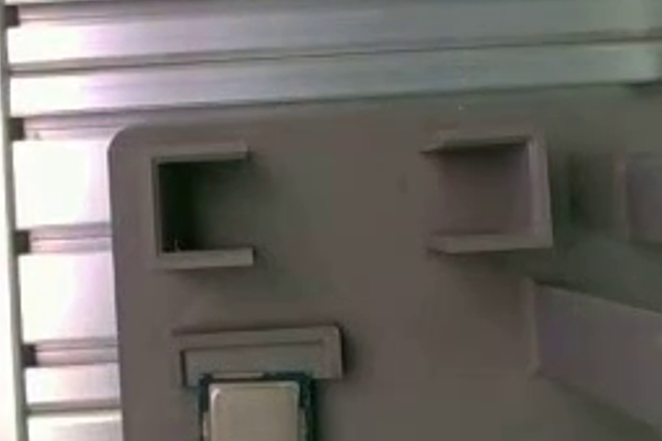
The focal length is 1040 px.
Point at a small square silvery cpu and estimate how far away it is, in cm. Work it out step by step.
Location: (259, 418)
Edges: (201, 429), (311, 429)
Span in pixels = 311 − 201 = 110 px
True span ≈ 3.6 cm
Depth = focal length × true span ÷ span in pixels = 1040 × 3.6 ÷ 110 = 34.0 cm
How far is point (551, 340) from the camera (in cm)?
34.2
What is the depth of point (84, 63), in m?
0.370
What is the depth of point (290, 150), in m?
0.362
